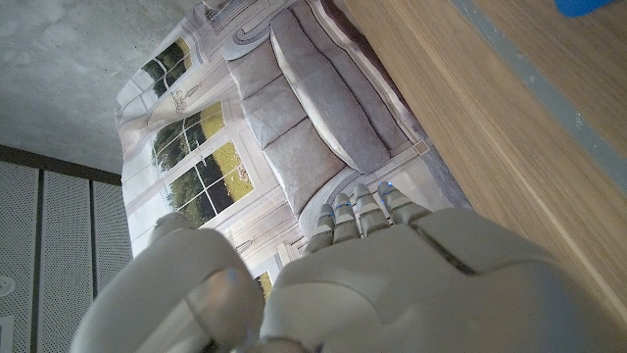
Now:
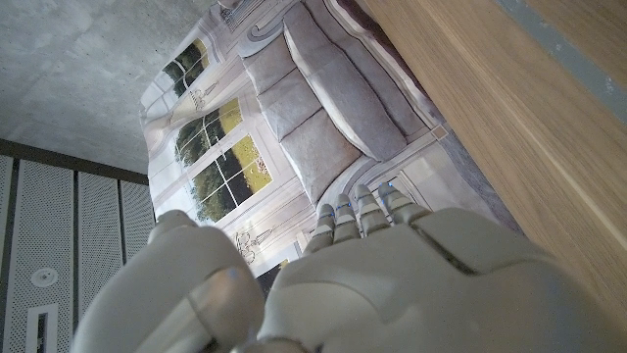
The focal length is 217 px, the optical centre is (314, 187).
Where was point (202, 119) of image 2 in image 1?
[182, 121]
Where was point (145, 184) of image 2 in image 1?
[120, 187]
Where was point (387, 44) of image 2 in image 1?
[372, 57]
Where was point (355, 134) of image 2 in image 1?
[339, 145]
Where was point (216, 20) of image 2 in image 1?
[200, 20]
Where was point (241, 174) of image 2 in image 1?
[221, 181]
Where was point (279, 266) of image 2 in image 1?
[259, 278]
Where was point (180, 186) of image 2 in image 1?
[156, 192]
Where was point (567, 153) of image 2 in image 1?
[540, 179]
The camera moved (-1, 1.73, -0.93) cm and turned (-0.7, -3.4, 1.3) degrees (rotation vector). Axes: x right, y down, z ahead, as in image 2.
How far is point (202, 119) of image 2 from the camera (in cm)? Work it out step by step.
Match in image 1: (182, 121)
Lens distortion: small
Corrected for the turn = (182, 121) rotated by (0.7, 3.4, -1.3) degrees = (197, 123)
Shift in x = 197 - 202 = -5 px, too small to triangulate
Depth ≈ 71.4 cm
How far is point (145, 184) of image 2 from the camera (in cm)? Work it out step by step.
Match in image 1: (120, 187)
Lens distortion: small
Corrected for the turn = (120, 187) rotated by (0.7, 3.4, -1.3) degrees = (142, 188)
Shift in y = 188 - 184 = 4 px, too small to triangulate
Depth ≈ 147.1 cm
